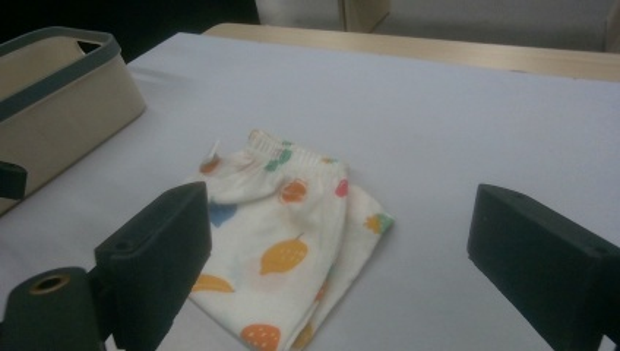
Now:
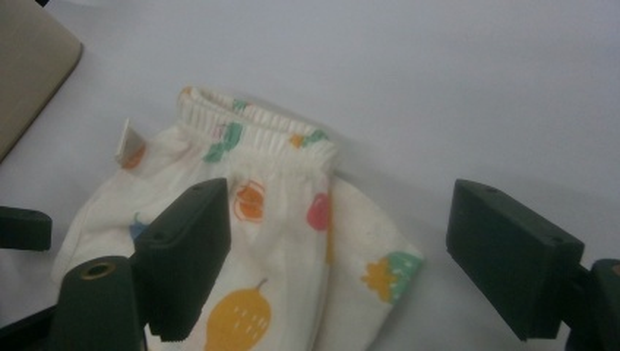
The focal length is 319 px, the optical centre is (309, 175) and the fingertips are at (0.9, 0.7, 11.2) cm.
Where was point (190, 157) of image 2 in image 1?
[253, 167]
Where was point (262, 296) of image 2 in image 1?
[301, 241]
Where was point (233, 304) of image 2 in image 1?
[279, 248]
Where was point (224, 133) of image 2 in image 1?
[280, 155]
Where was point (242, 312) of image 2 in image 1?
[286, 250]
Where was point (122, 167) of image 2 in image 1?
[200, 171]
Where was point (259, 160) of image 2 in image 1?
[302, 168]
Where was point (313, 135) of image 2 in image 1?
[335, 158]
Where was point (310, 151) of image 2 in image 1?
[335, 164]
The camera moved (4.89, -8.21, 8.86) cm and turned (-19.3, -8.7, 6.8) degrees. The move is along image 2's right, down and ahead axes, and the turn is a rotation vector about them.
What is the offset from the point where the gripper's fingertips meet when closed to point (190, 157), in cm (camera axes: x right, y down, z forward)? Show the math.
Match in image 1: (253, 167)
Lens distortion: small
With the camera's turn undone = (253, 167) rotated by (19.3, 8.7, -6.8) degrees = (293, 60)
Parallax in x = 293 - 190 = 103 px
Pixels from centre = 293 - 309 = -16 px
Depth = (focal length * move right - pixels from centre * move ahead) / parallax = (319 * 4.89 - (-16) * 8.86) / 103 = (1559.91 - (-141.76)) / 103 = 1701.67 / 103 = 16.5 cm
Right of the camera = (x - centre x) * depth / focal length = (190 - 309) * 16.5 / 319 = -6.2 cm
Down from the camera = (y - centre y) * depth / focal length = (157 - 175) * 16.5 / 319 = -0.9 cm
Offset = (right, down, depth) - fingertips = (-6.2, -0.9, 16.5) - (0.9, 0.7, 11.2) = (-7.1, -1.6, 5.3) cm
Would closing now pinch that exact spot? no
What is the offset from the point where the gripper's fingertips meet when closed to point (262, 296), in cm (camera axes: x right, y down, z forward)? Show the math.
Match in image 1: (301, 241)
Lens distortion: small
With the camera's turn undone = (301, 241) rotated by (19.3, 8.7, -6.8) degrees = (351, 130)
Parallax in y = 130 - 296 = -166 px
Pixels from centre = 130 - 175 = -45 px
Depth = (focal length * move down - pixels from centre * move ahead) / parallax = (319 * (-8.21) - (-45) * 8.86) / (-166) = (-2618.99 - (-398.7)) / (-166) = -2220.29 / (-166) = 13.4 cm
Right of the camera = (x - centre x) * depth / focal length = (262 - 309) * 13.4 / 319 = -2.0 cm
Down from the camera = (y - centre y) * depth / focal length = (296 - 175) * 13.4 / 319 = 5.1 cm
Offset = (right, down, depth) - fingertips = (-2.0, 5.1, 13.4) - (0.9, 0.7, 11.2) = (-2.9, 4.4, 2.2) cm
Would closing now pinch that exact spot? no
